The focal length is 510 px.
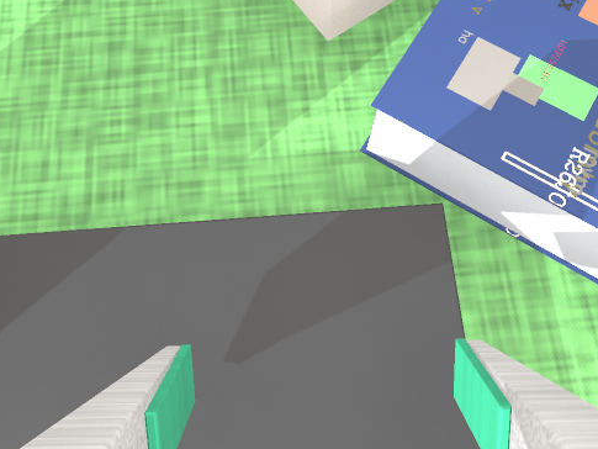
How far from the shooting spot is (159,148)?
0.194m

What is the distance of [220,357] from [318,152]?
85 millimetres

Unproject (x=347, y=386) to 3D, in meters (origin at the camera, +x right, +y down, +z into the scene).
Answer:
(0.014, 0.046, 0.146)

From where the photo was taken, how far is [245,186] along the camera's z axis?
18.9 cm

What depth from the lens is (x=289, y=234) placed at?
0.522 feet

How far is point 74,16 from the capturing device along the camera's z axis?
21.2cm

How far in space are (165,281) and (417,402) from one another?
81 mm

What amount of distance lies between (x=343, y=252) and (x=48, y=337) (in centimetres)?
9.1

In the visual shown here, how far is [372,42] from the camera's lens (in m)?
0.207

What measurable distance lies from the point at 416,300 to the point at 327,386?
36 mm

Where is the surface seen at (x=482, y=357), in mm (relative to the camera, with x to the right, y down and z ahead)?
(43, 31, 120)

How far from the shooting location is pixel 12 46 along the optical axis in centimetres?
20.8

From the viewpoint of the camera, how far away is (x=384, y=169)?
0.191 m

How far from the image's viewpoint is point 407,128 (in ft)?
0.537
